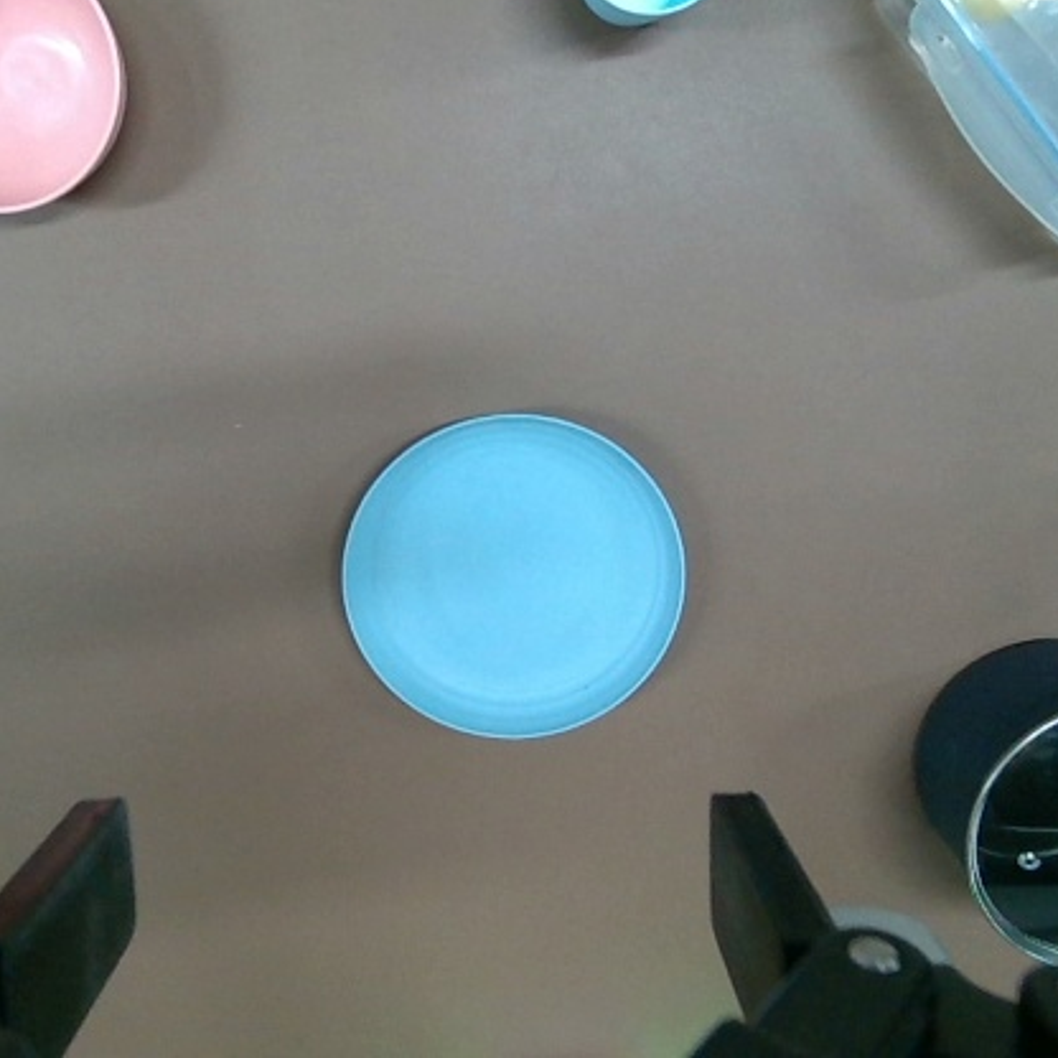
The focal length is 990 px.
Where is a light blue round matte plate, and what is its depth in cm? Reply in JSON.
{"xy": [515, 563], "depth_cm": 59.6}
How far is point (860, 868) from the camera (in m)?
0.640
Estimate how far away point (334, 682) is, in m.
0.614
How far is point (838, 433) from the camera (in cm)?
57.8
